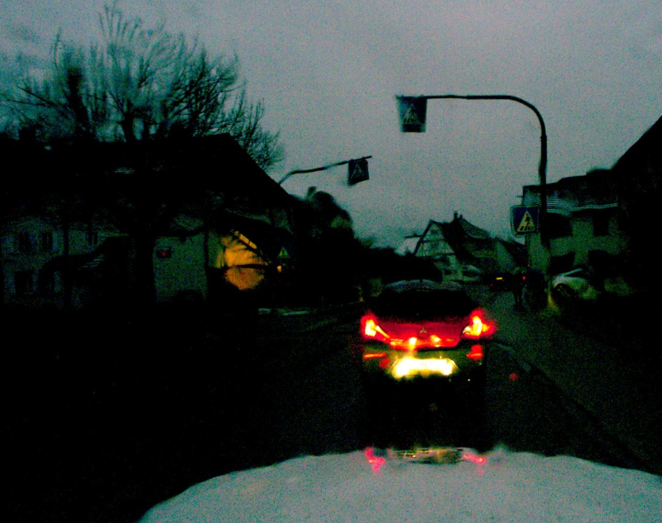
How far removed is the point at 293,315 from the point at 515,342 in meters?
11.2

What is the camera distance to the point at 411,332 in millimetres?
5506

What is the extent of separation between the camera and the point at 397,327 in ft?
18.3

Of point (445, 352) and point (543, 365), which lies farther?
point (543, 365)

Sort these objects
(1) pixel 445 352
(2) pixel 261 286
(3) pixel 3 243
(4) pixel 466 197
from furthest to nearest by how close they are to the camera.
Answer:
(3) pixel 3 243 > (2) pixel 261 286 > (4) pixel 466 197 > (1) pixel 445 352

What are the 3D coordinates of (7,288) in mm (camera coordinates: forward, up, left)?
(30198, -1568, 17583)

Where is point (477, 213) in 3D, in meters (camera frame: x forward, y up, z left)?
(12.15, 1.30, -4.01)

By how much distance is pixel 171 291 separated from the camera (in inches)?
1042

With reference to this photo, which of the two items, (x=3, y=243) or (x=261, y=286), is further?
(x=3, y=243)

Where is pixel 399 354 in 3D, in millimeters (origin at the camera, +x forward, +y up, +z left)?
(5510, -1097, -848)

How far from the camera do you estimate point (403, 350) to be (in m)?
5.48

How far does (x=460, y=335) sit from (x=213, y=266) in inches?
876

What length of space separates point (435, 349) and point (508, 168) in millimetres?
7928

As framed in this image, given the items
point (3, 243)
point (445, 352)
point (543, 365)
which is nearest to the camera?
point (445, 352)

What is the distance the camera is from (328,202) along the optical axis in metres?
58.7

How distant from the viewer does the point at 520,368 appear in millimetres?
6903

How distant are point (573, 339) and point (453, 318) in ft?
17.0

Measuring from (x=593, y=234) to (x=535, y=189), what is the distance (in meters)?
7.15

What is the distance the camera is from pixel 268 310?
21.7 metres

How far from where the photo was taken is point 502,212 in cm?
1178

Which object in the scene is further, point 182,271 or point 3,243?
point 3,243

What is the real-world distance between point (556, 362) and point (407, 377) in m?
3.09

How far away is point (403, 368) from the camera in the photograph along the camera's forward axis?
214 inches
